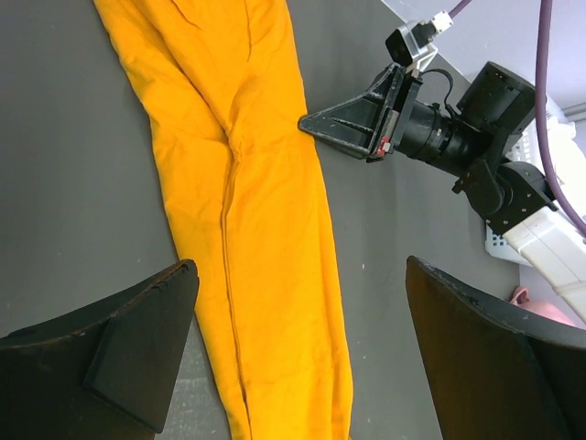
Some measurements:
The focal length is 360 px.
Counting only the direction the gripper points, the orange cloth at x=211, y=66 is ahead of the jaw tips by 0.21 metres.
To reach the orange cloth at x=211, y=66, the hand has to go left.
